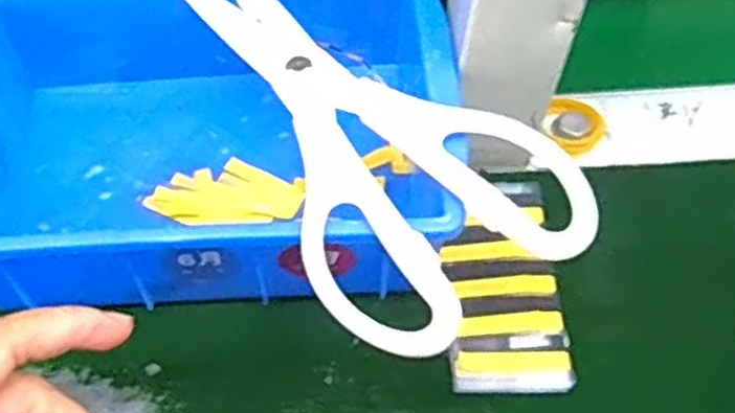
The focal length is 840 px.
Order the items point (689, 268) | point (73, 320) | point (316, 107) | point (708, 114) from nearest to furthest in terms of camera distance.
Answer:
point (73, 320) < point (316, 107) < point (689, 268) < point (708, 114)

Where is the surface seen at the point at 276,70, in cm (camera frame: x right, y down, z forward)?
(-3.5, -5.2, 31.8)

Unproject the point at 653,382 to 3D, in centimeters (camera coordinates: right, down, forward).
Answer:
(10.7, 6.6, 32.6)

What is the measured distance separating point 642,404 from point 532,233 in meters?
0.091

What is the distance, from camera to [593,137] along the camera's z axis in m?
0.390

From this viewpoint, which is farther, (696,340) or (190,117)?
(190,117)

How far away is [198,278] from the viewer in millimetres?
324

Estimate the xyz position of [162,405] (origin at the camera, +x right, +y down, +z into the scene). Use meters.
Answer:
(-0.079, 0.077, 0.318)

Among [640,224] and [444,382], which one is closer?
[444,382]

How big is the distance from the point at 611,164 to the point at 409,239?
15.0 centimetres

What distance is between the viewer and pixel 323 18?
0.376m

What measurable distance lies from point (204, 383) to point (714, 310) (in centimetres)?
20.3

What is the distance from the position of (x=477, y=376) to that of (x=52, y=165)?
0.211m

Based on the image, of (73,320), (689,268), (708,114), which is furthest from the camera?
(708,114)

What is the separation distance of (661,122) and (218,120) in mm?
206

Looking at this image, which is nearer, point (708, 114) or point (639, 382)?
point (639, 382)

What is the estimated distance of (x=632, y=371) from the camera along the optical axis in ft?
1.078

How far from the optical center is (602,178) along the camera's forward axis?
15.17 inches

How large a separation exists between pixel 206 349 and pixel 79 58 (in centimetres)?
15.2

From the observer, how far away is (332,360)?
331 mm

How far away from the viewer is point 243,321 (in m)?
0.339

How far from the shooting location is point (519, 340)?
0.335m

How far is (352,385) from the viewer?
32.5cm
